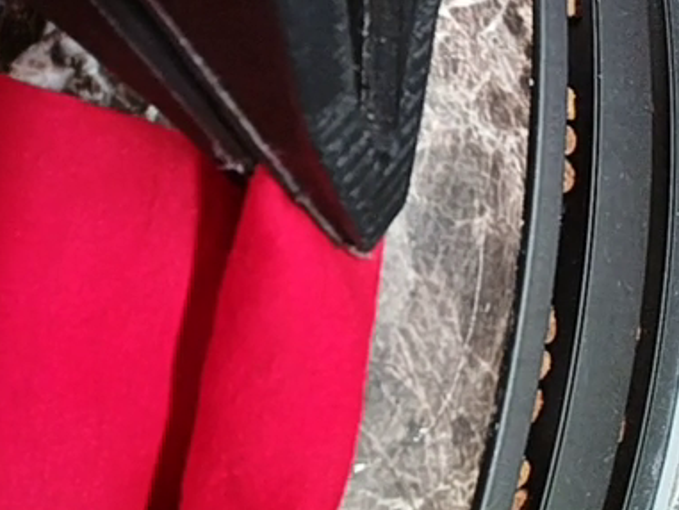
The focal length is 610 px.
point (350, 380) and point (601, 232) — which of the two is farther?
point (601, 232)

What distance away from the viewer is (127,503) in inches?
3.48

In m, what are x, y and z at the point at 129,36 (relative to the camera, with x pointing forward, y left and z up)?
(0.056, 0.021, 0.022)

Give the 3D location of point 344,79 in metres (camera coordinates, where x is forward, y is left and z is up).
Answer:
(0.062, -0.001, 0.018)

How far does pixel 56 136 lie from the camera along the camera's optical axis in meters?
0.087

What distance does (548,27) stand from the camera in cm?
12.9

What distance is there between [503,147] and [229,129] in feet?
0.230

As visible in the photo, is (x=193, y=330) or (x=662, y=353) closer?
(x=193, y=330)

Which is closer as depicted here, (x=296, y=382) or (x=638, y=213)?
(x=296, y=382)

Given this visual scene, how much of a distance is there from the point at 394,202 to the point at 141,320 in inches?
1.69

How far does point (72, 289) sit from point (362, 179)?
0.156 ft

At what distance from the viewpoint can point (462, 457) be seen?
118 mm

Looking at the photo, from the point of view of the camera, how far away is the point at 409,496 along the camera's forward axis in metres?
0.114

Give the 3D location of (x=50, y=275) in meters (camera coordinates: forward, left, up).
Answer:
(0.087, 0.044, -0.004)

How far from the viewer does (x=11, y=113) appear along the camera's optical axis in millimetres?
85

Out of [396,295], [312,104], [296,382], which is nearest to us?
[312,104]

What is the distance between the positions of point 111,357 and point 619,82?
5.07 inches

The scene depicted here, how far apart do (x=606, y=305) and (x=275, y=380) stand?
0.086 meters

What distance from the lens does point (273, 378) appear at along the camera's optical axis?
85mm

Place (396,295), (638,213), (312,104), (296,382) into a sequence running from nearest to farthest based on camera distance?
1. (312,104)
2. (296,382)
3. (396,295)
4. (638,213)

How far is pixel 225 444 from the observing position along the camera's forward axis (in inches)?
3.28

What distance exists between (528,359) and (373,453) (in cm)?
3.9

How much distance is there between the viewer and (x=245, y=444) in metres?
0.083
